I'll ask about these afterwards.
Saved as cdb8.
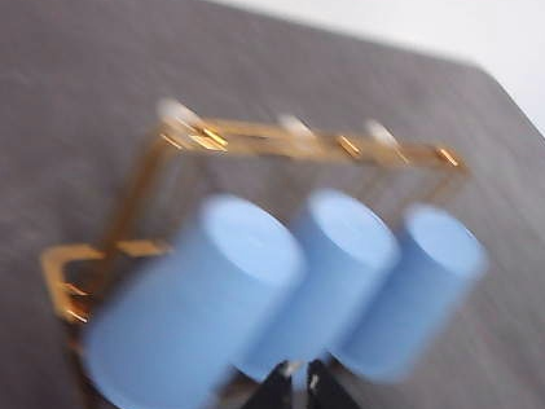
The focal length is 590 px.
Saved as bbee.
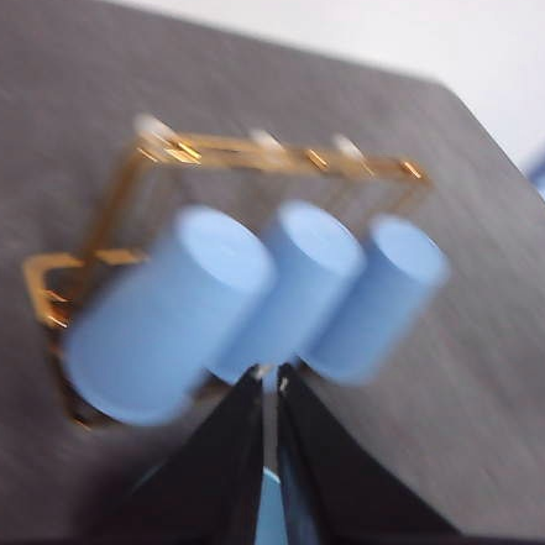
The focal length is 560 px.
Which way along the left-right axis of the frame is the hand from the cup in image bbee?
Right

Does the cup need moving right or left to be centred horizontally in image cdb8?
Right

